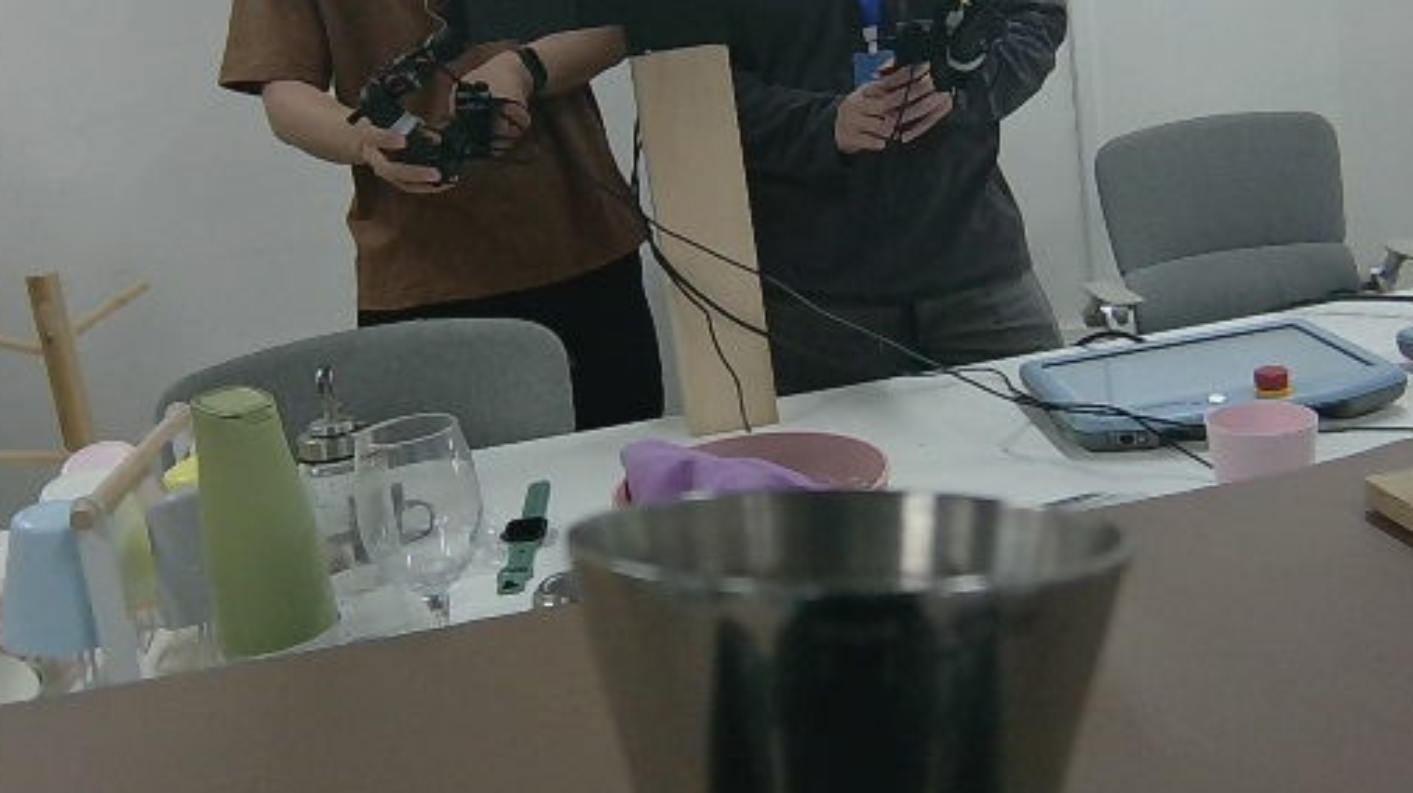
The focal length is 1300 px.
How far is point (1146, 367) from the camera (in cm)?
126.2
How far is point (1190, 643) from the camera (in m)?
0.591
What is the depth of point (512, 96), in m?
1.610
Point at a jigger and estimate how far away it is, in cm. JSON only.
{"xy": [844, 677], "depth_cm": 18.8}
